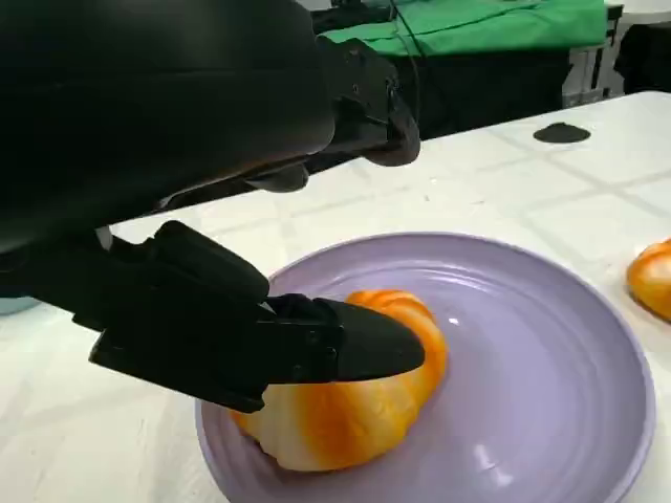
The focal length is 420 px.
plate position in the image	(545, 346)
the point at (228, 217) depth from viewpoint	417 millimetres.
